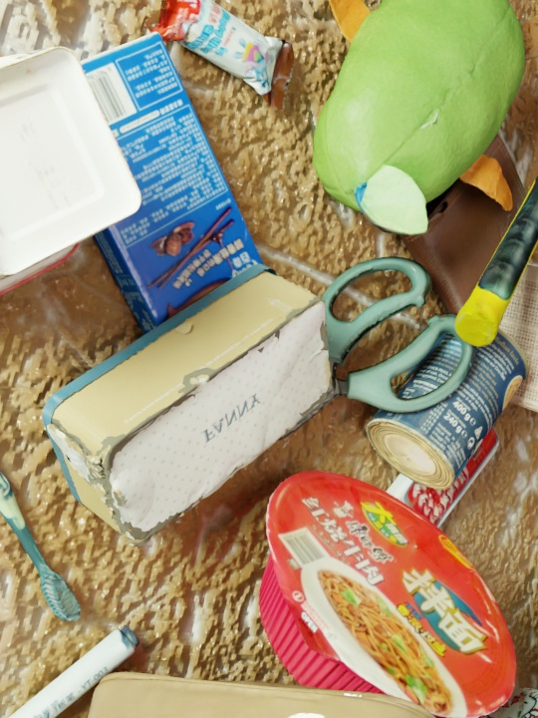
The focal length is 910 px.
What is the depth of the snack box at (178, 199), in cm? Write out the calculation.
Edge pixels: (91, 58), (198, 299)
Actual size ≈ 15.2 cm
Apparent size = √((198 - 91)² + (299 - 58)²) = 264 px
Distance from the camera = focal length · actual size / apparent size = 910 · 15.2 / 264 = 52.4 cm
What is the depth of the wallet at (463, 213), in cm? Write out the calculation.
Edge pixels: (510, 153), (415, 260)
Actual size ≈ 11.2 cm
Apparent size = √((510 - 415)² + (260 - 153)²) = 143 px
Distance from the camera = focal length · actual size / apparent size = 910 · 11.2 / 143 = 71.3 cm
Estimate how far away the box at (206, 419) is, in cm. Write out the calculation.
Edge pixels: (66, 483), (324, 310)
Actual size ≈ 18.0 cm
Apparent size = √((324 - 66)² + (483 - 310)²) = 311 px
Distance from the camera = focal length · actual size / apparent size = 910 · 18.0 / 311 = 52.7 cm
